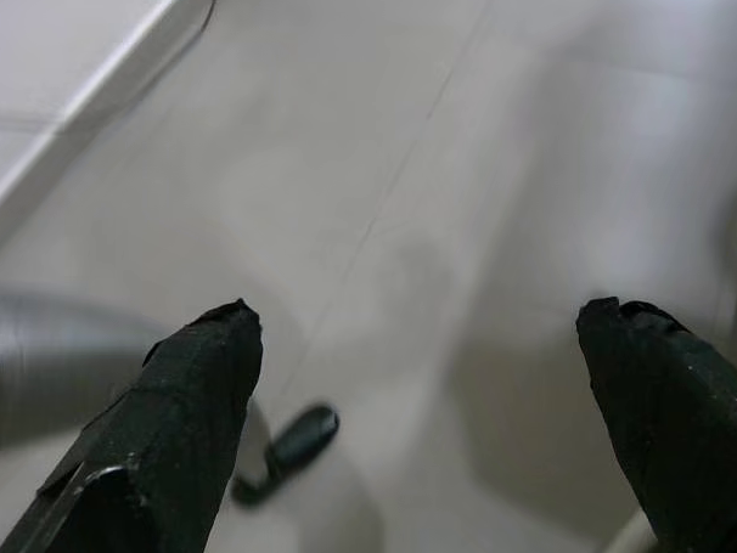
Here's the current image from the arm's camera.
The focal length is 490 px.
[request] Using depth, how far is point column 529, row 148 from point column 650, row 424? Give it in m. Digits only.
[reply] 0.948
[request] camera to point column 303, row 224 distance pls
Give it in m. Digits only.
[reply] 0.944
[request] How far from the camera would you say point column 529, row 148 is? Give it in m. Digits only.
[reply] 0.948
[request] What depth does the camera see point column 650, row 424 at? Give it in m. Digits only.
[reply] 0.078
